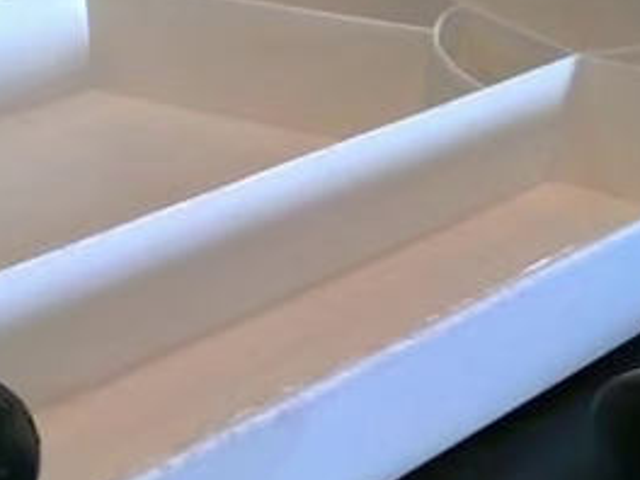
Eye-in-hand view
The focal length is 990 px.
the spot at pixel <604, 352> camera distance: 182 millimeters
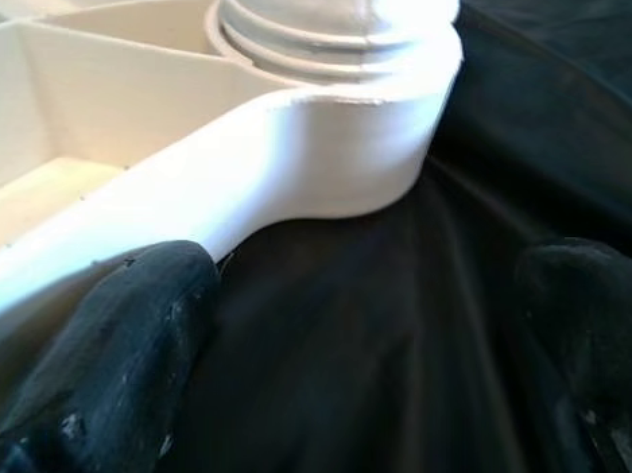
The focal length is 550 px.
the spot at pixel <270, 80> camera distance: 100 millimeters
